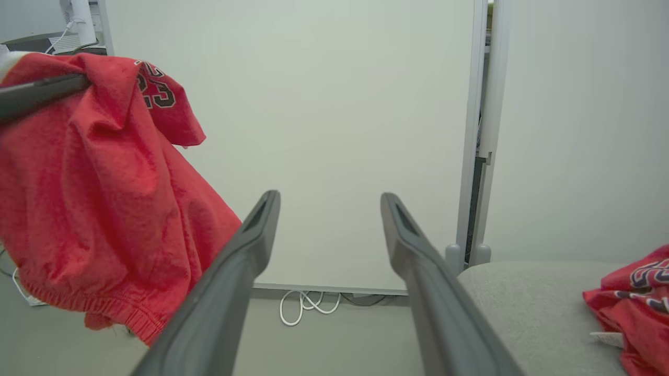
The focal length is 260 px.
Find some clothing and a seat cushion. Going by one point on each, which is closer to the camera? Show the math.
Clothing: pixel (119, 225), depth ≈ 16.4 cm
Seat cushion: pixel (526, 293), depth ≈ 36.7 cm
Comparison: 16.4 < 36.7
Closer to the camera: clothing
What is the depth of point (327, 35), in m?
0.617
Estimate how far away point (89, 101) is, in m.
0.160
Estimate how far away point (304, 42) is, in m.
0.630
